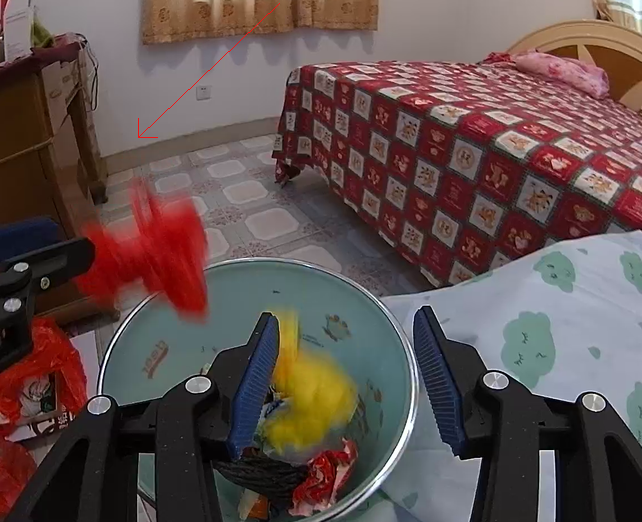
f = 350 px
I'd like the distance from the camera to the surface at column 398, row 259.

About 48.6 in.

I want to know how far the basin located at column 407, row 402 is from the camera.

About 7.8 in.

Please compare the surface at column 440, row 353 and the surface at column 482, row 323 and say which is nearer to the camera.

The surface at column 440, row 353.

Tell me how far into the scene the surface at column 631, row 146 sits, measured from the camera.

About 27.5 in.

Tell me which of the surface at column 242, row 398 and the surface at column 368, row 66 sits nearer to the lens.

The surface at column 242, row 398.

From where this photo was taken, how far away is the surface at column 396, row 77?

About 40.0 in.

